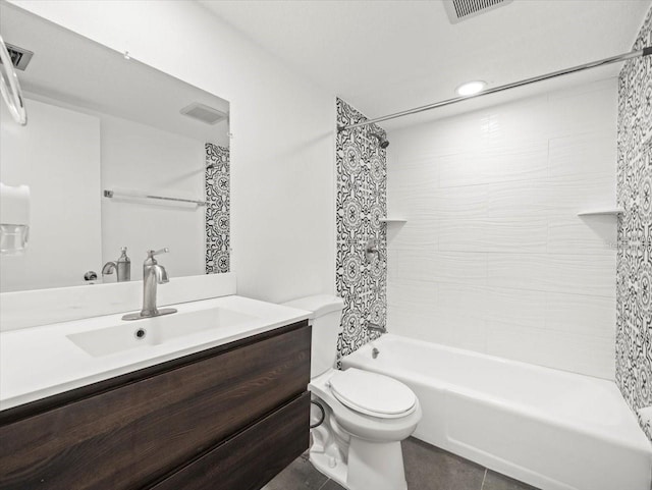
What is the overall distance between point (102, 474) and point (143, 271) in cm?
68

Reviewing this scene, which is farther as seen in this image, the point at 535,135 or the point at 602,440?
the point at 535,135

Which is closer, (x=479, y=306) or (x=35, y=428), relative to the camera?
(x=35, y=428)

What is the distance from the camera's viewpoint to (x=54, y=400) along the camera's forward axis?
55 centimetres

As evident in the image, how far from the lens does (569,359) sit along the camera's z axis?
204cm

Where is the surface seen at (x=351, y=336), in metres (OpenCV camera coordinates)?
(0.20, 0.70, 2.31)

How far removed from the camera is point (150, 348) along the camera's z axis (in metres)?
0.72

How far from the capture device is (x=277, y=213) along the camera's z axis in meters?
1.72

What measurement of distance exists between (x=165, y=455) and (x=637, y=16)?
245cm

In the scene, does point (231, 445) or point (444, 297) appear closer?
point (231, 445)

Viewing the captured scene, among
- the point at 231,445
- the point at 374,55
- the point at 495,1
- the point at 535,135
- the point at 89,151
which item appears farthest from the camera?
the point at 535,135

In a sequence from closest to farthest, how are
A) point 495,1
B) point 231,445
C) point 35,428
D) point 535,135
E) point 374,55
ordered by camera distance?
point 35,428 → point 231,445 → point 495,1 → point 374,55 → point 535,135

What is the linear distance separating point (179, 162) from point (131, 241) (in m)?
0.38

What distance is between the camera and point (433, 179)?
255cm

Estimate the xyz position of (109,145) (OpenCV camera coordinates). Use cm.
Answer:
(-77, -36, 108)

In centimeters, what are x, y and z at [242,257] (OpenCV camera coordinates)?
(-42, 6, 153)

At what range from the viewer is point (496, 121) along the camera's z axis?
2285 millimetres

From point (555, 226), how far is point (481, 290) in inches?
26.1

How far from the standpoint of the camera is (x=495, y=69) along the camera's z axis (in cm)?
183

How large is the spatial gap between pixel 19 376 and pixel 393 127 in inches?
109

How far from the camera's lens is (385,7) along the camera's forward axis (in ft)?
4.45

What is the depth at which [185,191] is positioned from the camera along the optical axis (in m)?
1.31

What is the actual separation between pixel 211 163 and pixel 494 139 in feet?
6.73
